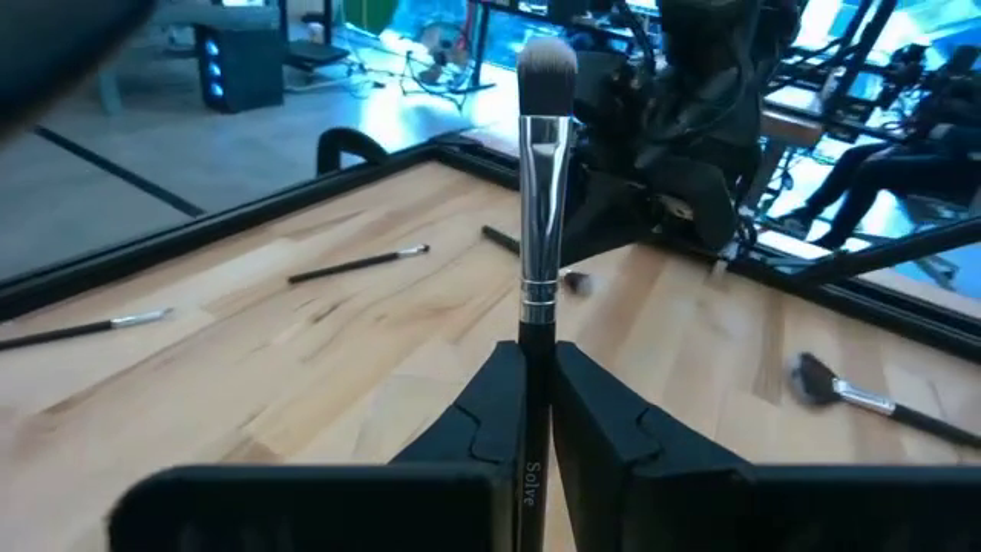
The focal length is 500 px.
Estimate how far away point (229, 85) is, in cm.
305.2
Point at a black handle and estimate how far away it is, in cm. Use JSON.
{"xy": [908, 416], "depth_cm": 41.0}
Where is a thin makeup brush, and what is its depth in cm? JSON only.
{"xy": [546, 59], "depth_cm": 8.6}
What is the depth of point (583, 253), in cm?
34.2
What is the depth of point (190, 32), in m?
3.284
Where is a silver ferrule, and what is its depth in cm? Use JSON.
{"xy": [546, 132], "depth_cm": 8.9}
